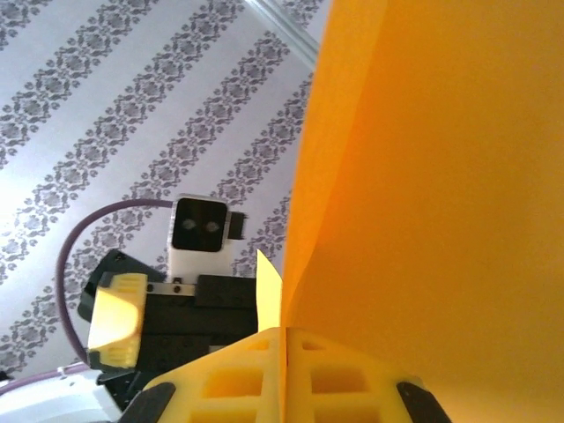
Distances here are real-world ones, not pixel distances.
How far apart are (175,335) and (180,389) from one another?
7.95 inches

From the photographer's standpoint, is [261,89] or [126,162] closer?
[126,162]

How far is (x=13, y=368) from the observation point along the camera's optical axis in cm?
68.5

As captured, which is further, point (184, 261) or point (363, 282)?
point (184, 261)

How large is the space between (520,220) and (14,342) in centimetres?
87.0

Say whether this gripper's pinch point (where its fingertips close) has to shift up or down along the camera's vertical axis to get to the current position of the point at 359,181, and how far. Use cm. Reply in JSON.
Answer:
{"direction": "up", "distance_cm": 4.9}

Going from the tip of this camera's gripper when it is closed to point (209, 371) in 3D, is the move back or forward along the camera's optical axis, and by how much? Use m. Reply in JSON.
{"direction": "back", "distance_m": 0.024}

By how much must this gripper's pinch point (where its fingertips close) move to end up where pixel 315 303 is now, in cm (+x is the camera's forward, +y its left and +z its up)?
(4.4, -1.2, 0.0)

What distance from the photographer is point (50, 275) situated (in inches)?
27.43

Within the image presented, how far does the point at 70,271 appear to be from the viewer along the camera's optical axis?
0.706 meters

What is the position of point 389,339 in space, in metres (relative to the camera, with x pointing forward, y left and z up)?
(0.141, -0.044, -0.051)

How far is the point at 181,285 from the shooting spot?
0.270 metres

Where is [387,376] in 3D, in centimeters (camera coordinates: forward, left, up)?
(6.6, -2.0, -3.1)

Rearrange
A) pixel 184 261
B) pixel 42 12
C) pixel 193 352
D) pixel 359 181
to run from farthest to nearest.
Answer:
pixel 42 12
pixel 184 261
pixel 193 352
pixel 359 181

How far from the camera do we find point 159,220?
2.434ft

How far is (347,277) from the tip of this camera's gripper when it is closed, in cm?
5.2

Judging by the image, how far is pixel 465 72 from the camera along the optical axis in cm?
13.9

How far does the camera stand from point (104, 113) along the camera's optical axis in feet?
2.345

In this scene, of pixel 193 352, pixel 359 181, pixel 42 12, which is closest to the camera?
pixel 359 181

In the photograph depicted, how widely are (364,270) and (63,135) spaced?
758 millimetres

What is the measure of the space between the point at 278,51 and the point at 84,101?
43.4 centimetres

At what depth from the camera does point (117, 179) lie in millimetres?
723

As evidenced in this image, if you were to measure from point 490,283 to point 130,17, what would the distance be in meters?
0.834

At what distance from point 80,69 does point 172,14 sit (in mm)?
224

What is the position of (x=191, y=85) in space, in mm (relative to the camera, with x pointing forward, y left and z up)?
(753, 197, 284)

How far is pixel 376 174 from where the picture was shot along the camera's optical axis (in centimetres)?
13.7

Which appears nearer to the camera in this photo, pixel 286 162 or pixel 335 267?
pixel 335 267
